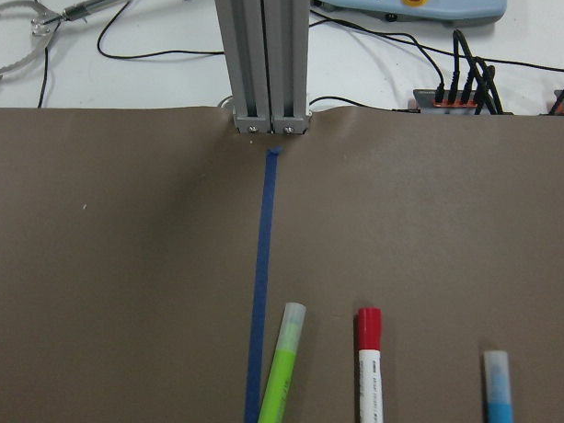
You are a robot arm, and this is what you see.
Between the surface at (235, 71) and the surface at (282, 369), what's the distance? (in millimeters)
228
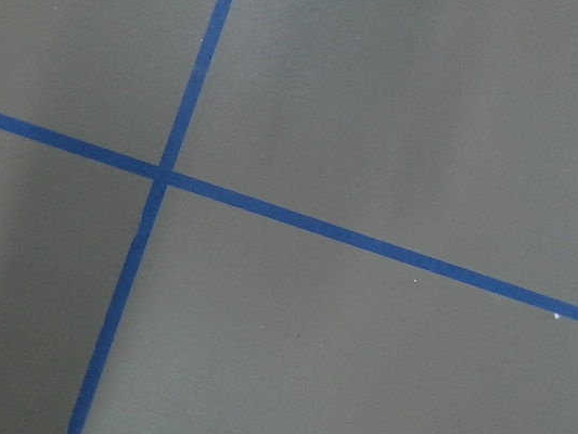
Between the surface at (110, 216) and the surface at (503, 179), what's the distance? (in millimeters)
286
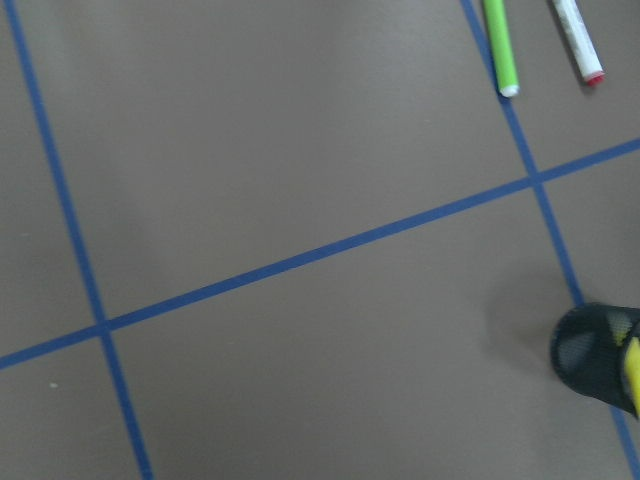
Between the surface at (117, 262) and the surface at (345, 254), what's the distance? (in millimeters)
199
